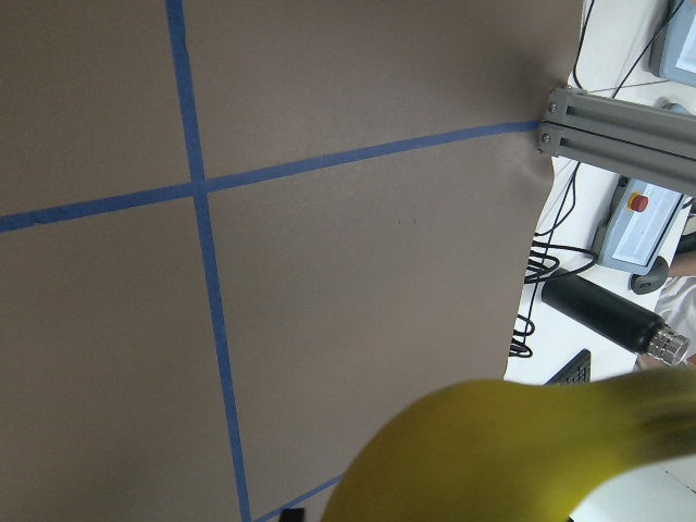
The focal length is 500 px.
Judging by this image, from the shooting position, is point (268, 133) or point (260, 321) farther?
point (260, 321)

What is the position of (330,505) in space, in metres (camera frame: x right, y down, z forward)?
(-0.006, 0.082, 0.170)

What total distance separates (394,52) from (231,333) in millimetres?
267

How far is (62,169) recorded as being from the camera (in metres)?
0.307

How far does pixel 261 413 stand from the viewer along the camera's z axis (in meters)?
0.491

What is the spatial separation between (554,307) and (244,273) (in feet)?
2.146

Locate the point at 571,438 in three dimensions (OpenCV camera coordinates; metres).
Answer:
(0.077, 0.060, 0.173)

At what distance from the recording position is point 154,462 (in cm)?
44.3

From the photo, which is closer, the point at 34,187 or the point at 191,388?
the point at 34,187

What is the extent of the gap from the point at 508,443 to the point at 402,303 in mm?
370

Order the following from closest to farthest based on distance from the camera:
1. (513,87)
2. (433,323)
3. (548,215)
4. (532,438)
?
(532,438)
(513,87)
(433,323)
(548,215)

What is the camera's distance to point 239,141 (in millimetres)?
362

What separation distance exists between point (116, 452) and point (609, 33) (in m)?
0.789

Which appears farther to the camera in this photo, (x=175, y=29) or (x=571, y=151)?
(x=571, y=151)

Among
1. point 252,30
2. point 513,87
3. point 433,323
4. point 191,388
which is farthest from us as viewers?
point 433,323

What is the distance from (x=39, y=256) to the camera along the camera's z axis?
0.321 meters

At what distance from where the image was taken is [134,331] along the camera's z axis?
1.244 ft

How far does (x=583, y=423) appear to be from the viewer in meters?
0.176

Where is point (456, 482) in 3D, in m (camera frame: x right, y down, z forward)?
(0.035, 0.071, 0.162)

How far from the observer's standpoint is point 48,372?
0.356 meters

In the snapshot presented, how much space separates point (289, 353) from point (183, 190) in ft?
0.638

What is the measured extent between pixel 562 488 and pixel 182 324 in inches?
12.16

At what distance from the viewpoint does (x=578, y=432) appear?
0.174 meters
